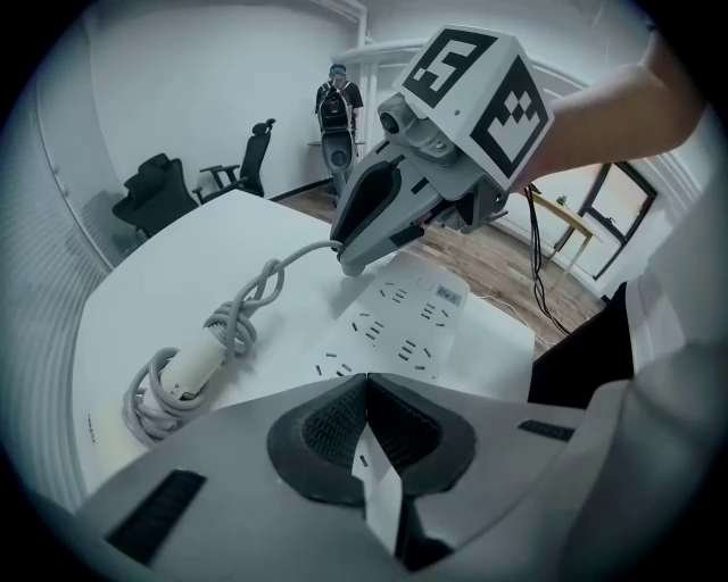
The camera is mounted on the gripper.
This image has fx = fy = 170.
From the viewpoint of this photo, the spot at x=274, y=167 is 185.5 centimetres away.
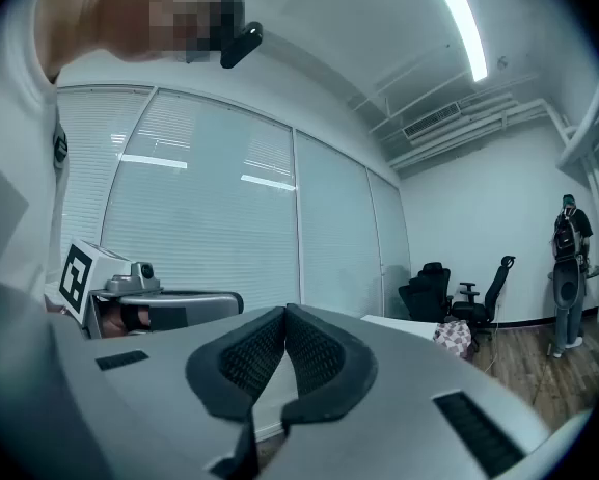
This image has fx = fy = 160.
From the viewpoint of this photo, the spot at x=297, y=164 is 113.9 centimetres away.
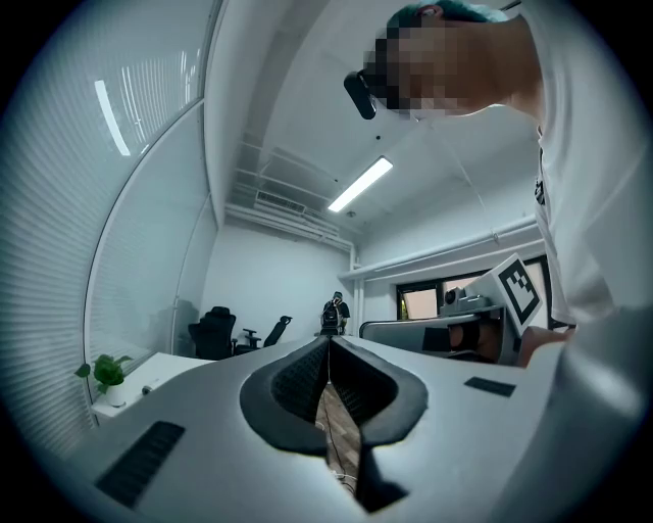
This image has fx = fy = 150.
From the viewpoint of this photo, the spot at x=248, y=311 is 262.1 centimetres away.
